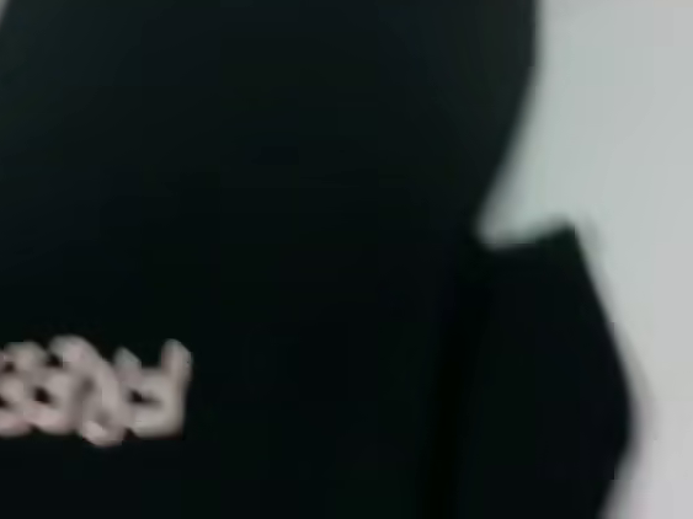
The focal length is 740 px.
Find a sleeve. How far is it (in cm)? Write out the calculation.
Location: (543, 429)
Endpoints: (469, 372), (624, 380)
Size in the image = √((624 - 469)² + (380 - 372)²) = 155 px
Actual size ≈ 5.9 cm
Depth = focal length × actual size / size in the image = 740 × 5.9 / 155 = 28.2 cm
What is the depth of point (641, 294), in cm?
29.0
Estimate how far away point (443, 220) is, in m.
0.354
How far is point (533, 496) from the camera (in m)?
0.278
